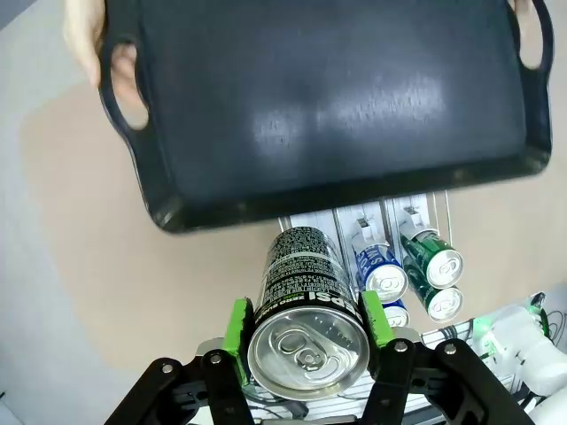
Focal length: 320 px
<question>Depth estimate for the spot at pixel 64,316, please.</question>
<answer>75.5 cm</answer>
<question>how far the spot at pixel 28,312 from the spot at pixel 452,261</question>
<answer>112.5 cm</answer>
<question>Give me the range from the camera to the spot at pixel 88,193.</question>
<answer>50.3 cm</answer>
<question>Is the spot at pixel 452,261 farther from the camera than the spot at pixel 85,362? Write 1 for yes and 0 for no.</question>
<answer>0</answer>
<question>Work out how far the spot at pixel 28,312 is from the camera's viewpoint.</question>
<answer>76.1 cm</answer>
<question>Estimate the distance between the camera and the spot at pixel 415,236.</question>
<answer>42.0 cm</answer>
